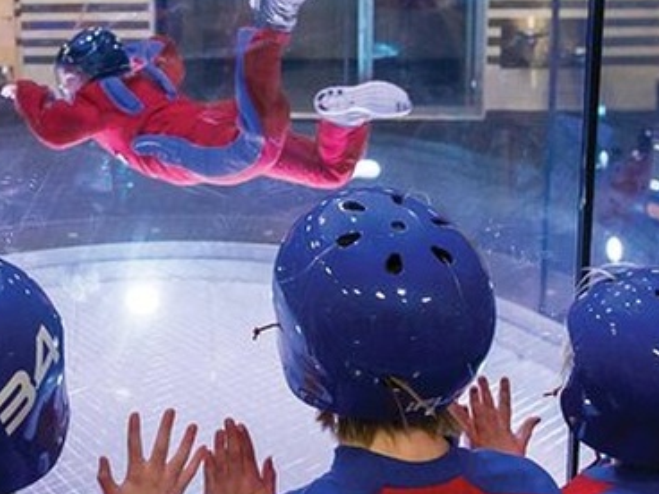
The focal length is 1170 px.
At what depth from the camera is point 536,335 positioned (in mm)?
4088

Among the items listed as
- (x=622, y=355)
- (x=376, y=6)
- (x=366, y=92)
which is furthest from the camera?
(x=376, y=6)

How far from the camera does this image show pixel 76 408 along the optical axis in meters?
3.49

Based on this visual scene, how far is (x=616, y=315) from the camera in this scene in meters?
1.53

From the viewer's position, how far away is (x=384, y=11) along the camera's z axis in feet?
13.2

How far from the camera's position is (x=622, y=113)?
4483 mm

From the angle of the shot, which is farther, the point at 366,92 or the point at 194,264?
the point at 194,264

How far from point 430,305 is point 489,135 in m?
3.03

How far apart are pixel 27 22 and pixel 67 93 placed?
0.47 m

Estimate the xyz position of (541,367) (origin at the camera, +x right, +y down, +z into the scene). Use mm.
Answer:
(675, 392, 3929)

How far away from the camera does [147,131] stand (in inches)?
133

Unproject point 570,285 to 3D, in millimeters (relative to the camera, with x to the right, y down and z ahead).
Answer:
(792, 130, 4080)

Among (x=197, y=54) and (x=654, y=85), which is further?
(x=654, y=85)

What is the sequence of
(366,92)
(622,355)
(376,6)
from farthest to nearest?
(376,6) > (366,92) > (622,355)

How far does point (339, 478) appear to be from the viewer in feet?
4.30

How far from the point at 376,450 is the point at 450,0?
2943 millimetres

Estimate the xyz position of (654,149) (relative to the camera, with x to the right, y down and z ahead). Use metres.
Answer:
(1.09, -0.33, 4.22)

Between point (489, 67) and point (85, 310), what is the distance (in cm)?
167

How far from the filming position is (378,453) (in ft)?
4.42

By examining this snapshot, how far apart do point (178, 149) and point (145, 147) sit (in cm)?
10

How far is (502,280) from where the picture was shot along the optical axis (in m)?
4.29

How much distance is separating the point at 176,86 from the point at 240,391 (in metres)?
0.95
